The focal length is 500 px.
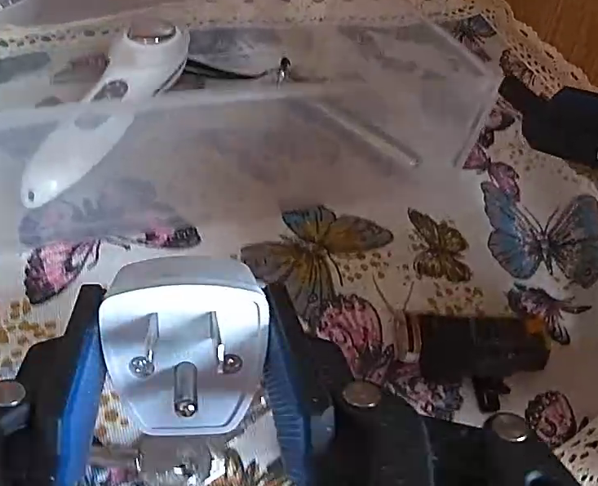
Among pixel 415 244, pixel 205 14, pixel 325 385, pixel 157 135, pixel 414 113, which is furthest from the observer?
pixel 205 14

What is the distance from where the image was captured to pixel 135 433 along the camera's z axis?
160 mm

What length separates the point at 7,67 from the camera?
10.56 inches

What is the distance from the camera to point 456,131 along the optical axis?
253 millimetres

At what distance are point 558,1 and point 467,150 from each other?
238 millimetres

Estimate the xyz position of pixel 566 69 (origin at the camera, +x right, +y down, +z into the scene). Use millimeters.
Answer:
(249, -140, 386)

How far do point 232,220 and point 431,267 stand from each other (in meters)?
0.10

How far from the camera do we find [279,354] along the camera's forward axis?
0.323 ft

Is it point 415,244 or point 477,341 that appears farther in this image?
point 415,244

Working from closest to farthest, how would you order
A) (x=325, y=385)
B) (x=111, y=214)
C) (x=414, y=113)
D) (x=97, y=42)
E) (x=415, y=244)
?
(x=325, y=385) < (x=111, y=214) < (x=414, y=113) < (x=415, y=244) < (x=97, y=42)

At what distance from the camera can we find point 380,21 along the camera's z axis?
0.985ft

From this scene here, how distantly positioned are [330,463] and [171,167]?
5.69 inches

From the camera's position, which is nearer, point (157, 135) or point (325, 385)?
point (325, 385)

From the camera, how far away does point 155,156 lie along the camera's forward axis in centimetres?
18.2

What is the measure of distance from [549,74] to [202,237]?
36.4 centimetres

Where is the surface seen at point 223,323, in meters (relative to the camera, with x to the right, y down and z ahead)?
(-0.015, 0.017, 0.102)

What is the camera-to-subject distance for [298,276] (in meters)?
0.22

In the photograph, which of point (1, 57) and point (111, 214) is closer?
point (111, 214)

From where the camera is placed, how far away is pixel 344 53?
1.205 ft

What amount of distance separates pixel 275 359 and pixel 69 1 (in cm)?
27.9

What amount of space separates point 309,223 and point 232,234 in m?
0.04

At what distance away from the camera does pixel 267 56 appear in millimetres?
342

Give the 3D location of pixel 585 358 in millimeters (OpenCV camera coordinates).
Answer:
(151, 63, 225)
